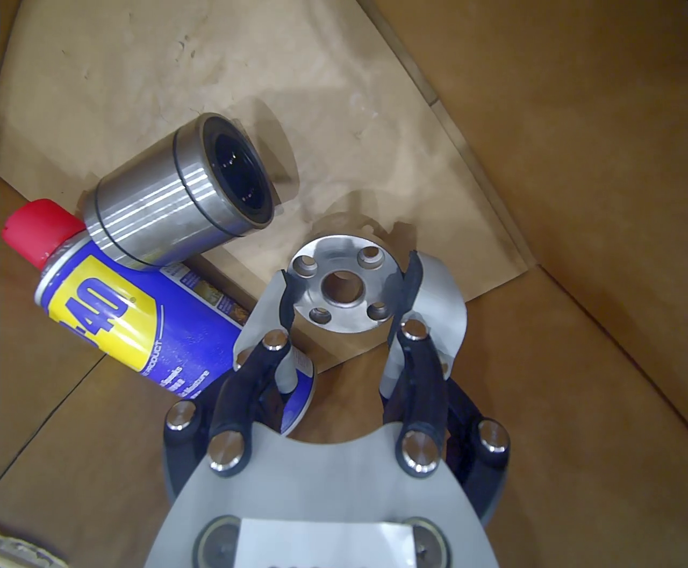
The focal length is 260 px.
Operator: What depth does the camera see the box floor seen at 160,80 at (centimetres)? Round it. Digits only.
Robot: 12
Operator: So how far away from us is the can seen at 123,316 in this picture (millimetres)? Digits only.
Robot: 124
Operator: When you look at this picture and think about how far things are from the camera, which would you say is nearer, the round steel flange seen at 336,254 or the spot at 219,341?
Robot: round steel flange seen at 336,254
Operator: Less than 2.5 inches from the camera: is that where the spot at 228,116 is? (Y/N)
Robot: N.
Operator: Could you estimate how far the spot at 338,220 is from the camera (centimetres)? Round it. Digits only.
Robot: 15
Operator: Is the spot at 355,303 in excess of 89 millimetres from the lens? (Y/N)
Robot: Y.
